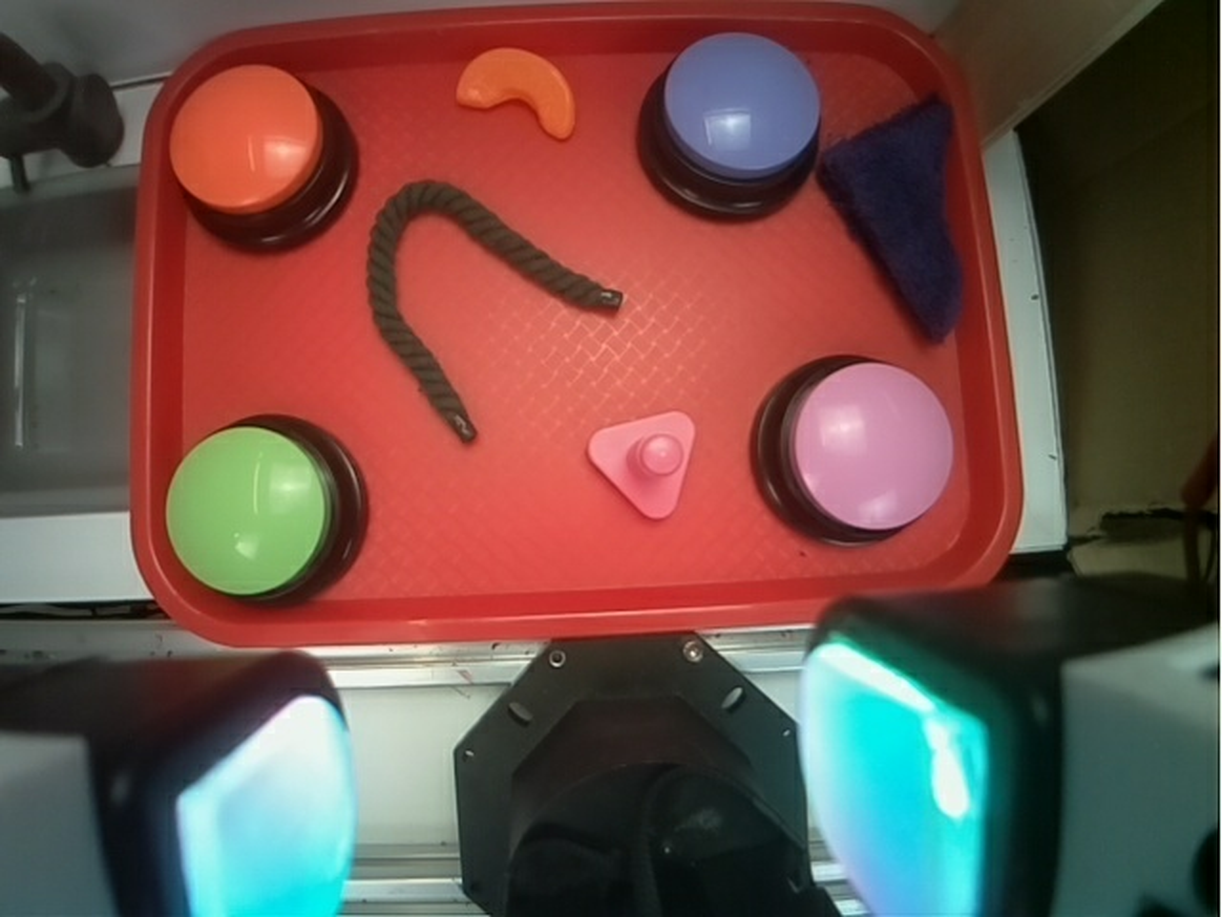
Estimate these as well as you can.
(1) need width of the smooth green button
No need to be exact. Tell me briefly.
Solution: The width of the smooth green button is 66 millimetres.
